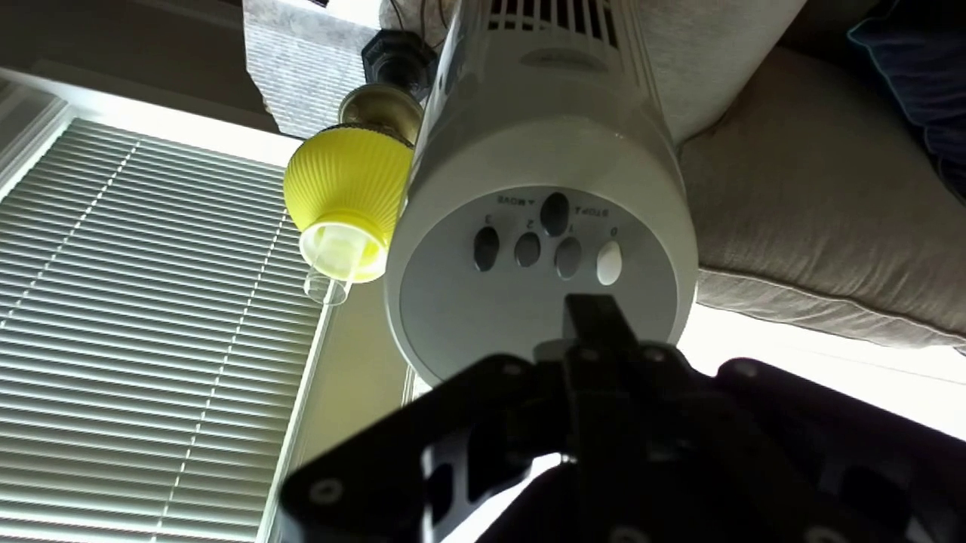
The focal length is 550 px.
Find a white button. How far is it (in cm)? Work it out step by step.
Position in the image: (609, 263)
Edge pixels: (609, 241), (609, 285)
Size in pixels = 285 − 241 = 44 px
Physical size ≈ 1.9 cm
Depth = focal length × physical size / size in pixels = 550 × 1.9 / 44 = 23.8 cm
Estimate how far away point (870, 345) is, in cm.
104.4
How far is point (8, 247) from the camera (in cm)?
90.4
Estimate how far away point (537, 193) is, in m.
0.23
